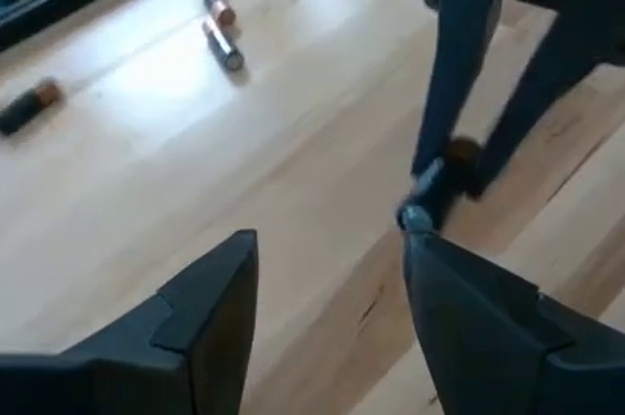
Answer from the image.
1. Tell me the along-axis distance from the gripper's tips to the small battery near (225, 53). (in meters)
0.231
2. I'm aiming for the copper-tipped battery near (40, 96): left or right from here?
left
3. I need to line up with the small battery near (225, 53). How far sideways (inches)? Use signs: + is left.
+2.1
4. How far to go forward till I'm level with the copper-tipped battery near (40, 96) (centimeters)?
23.3
